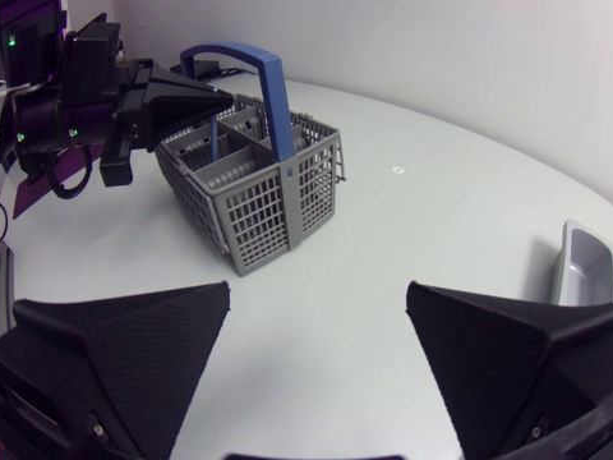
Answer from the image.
Which lies at a shorter distance from the camera: the surface at column 346, row 357 or the surface at column 345, row 24?
Pretty sure it's the surface at column 346, row 357.
What distance is the surface at column 359, row 340 from the camera at (mm)?
Depth: 248 millimeters.
Which of these is closer to the viewer: the surface at column 413, row 216 or the surface at column 176, row 109?
I'd say the surface at column 176, row 109.
If I drew a straight line from the surface at column 345, row 24 to the surface at column 404, row 134, how long would it be (mm)?
approx 357 millimeters
